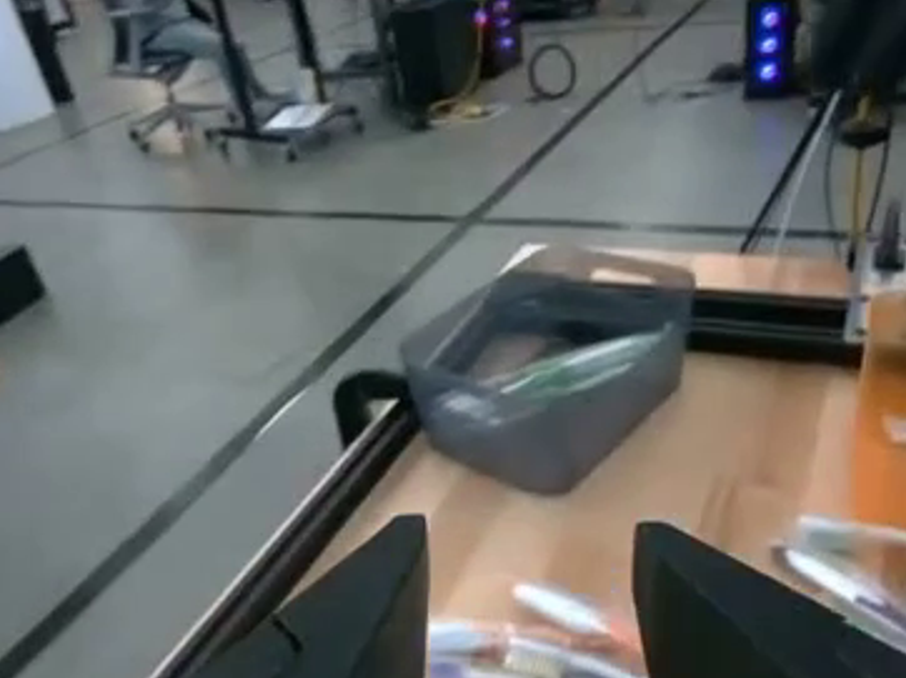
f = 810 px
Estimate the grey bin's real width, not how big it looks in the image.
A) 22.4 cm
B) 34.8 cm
A)
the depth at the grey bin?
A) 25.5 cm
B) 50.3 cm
B)
